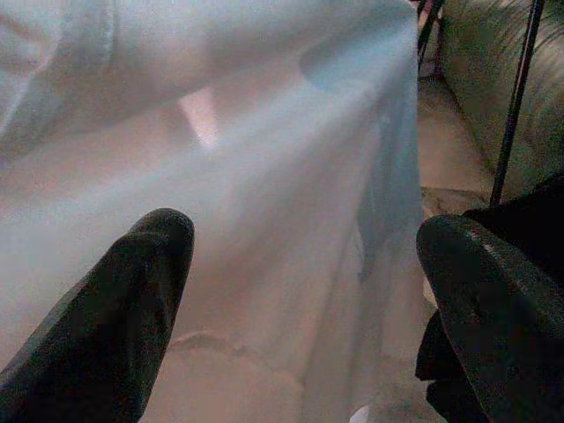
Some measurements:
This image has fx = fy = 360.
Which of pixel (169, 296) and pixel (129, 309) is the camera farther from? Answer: pixel (169, 296)
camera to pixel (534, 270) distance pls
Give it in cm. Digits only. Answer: 6.7
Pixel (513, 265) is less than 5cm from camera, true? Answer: No.
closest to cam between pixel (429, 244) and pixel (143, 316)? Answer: pixel (143, 316)
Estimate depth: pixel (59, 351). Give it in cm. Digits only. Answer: 5.3
